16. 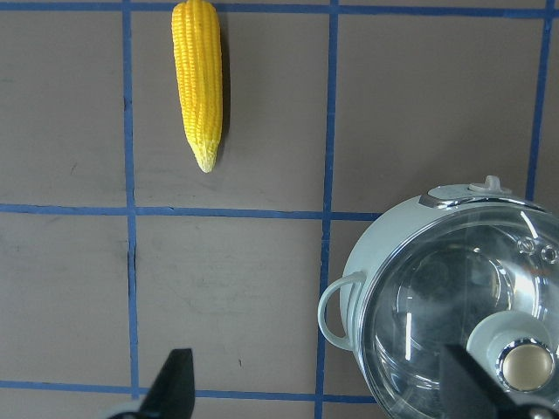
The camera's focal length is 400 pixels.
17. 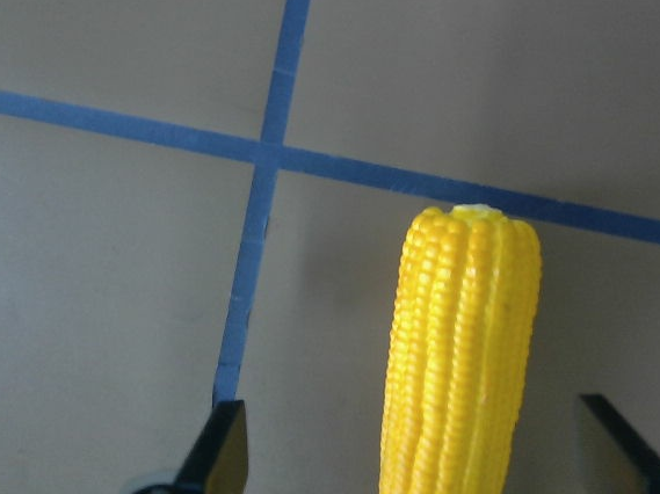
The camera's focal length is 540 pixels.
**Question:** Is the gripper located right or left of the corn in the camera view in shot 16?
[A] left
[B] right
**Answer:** B

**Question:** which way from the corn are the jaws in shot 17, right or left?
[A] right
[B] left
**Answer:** B

